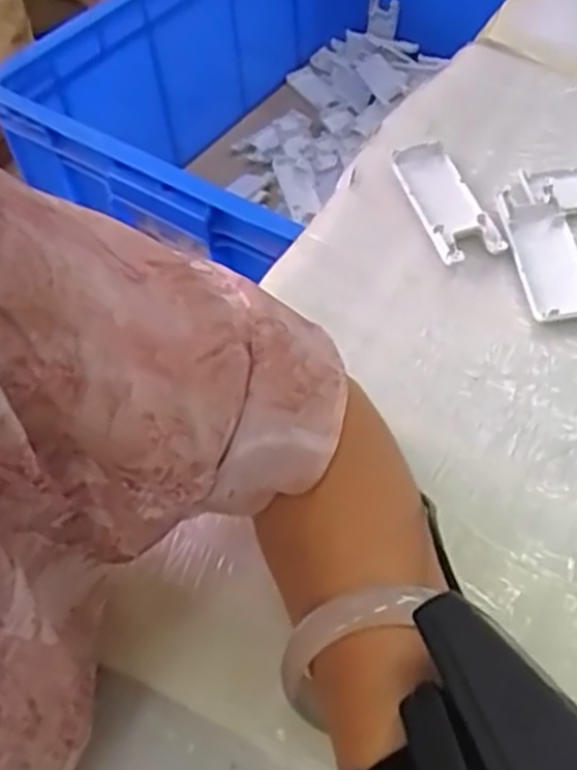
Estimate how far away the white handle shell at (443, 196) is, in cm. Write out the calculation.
Opposite edges: (428, 143), (493, 255)
True span: about 8.4 cm
Span in the image = sqrt((493 - 428)^2 + (255 - 143)^2) = 129 px
Focal length: about 790 px
Depth = focal length * true span / span in the image = 790 * 8.4 / 129 = 51.4 cm
